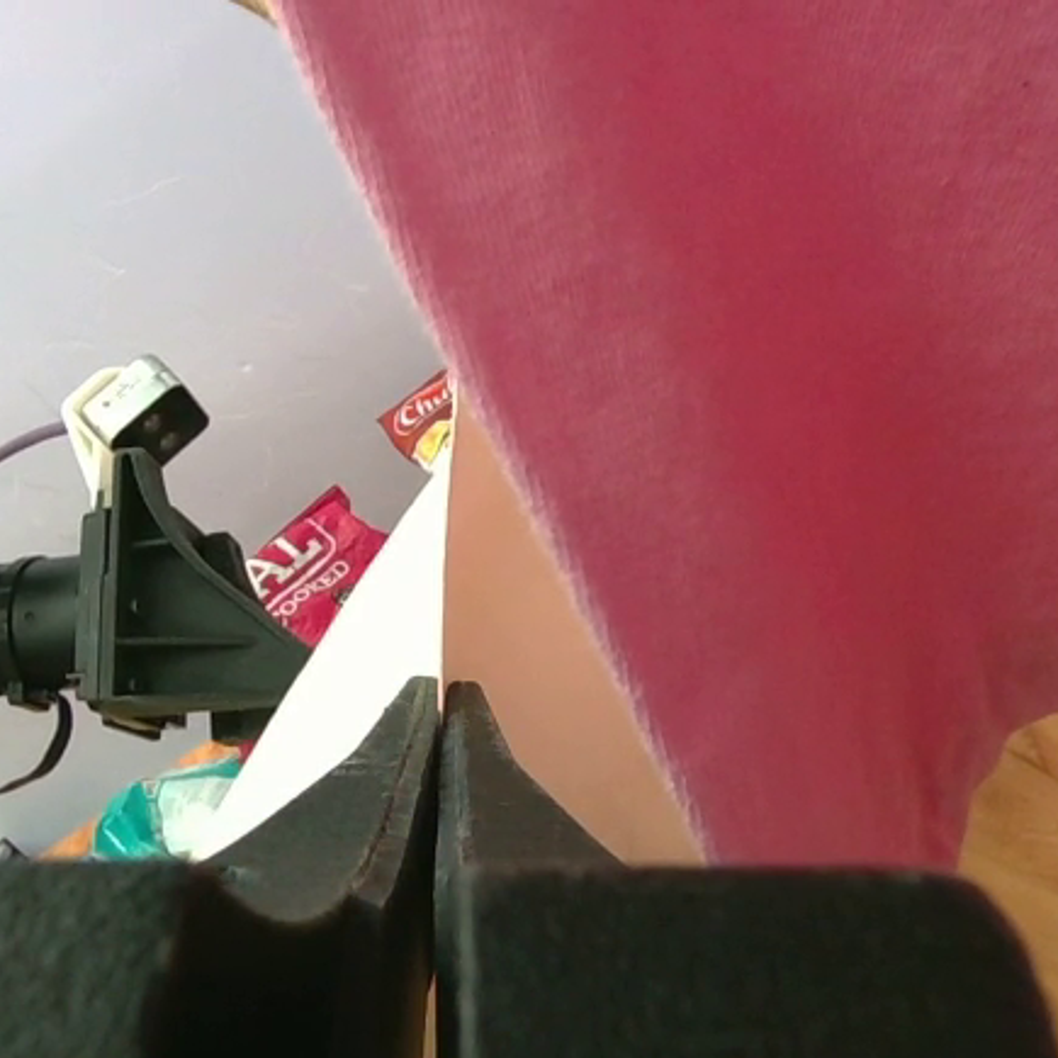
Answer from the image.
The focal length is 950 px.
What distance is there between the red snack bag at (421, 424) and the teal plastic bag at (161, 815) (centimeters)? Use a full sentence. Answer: As the crow flies, the red snack bag at (421, 424) to the teal plastic bag at (161, 815) is 30.3 cm.
